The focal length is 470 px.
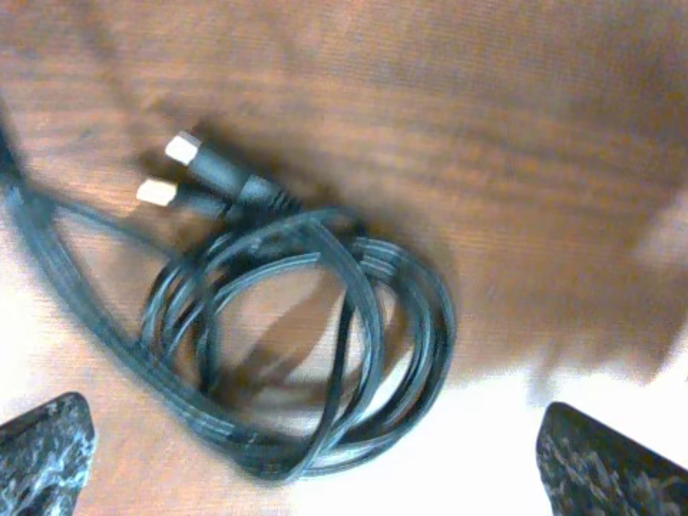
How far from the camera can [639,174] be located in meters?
0.226

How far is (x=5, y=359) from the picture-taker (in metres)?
0.178

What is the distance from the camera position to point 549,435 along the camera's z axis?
95 mm

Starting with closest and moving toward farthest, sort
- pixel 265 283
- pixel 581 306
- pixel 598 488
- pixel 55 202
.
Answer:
pixel 598 488 → pixel 55 202 → pixel 265 283 → pixel 581 306

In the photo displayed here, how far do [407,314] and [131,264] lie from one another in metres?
0.121

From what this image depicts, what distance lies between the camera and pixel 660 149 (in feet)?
0.735

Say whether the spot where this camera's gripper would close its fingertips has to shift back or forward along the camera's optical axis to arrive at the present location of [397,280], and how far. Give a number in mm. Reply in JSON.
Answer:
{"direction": "forward", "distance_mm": 109}

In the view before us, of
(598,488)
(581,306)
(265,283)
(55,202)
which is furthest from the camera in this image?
(581,306)

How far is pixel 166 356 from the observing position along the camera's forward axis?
188mm

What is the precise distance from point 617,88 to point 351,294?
5.85 inches

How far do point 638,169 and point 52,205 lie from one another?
255 millimetres

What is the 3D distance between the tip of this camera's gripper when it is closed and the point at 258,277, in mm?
103

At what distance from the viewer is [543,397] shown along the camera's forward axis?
0.253m

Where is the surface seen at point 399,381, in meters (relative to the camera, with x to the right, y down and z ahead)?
(0.027, 0.060, 0.228)

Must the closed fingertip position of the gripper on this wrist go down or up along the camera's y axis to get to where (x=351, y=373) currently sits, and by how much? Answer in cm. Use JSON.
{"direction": "down", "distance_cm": 2.0}

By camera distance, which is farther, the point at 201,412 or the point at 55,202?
the point at 201,412

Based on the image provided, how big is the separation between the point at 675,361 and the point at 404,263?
18.3 cm

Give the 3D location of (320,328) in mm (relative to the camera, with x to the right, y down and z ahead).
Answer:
(-11, 32, 209)

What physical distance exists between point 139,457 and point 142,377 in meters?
0.044

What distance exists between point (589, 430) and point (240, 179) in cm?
13.9

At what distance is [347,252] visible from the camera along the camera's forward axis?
0.626ft

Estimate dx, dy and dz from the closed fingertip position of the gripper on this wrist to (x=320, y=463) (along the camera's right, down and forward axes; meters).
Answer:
(-0.007, 0.069, 0.137)

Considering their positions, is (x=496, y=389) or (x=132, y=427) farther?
(x=496, y=389)

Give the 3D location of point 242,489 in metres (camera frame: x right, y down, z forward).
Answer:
(-0.049, 0.113, 0.224)

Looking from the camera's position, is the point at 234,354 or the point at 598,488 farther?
the point at 234,354

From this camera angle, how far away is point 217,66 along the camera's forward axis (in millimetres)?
167

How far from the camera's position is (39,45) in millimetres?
151
